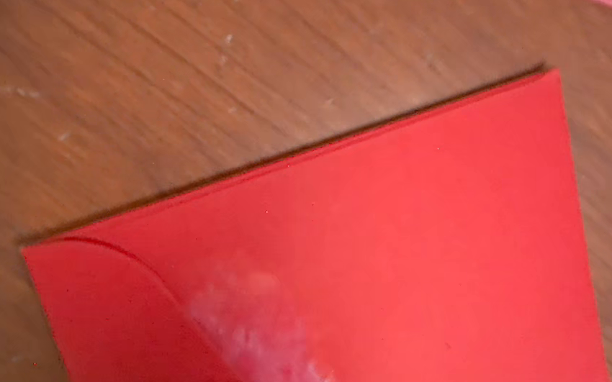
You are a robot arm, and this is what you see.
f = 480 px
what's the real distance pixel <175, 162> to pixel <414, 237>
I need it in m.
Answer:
It's about 0.049 m.
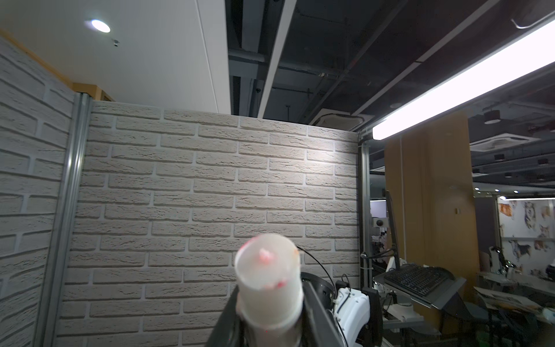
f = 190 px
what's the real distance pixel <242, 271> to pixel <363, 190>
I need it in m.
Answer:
It's about 0.766 m.
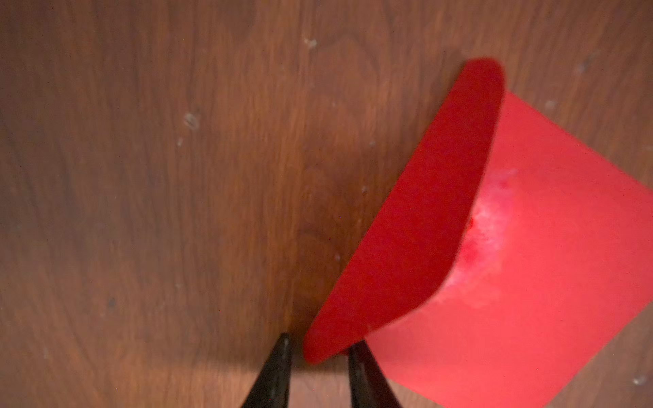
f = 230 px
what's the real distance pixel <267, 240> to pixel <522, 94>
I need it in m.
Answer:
It's about 0.097 m.
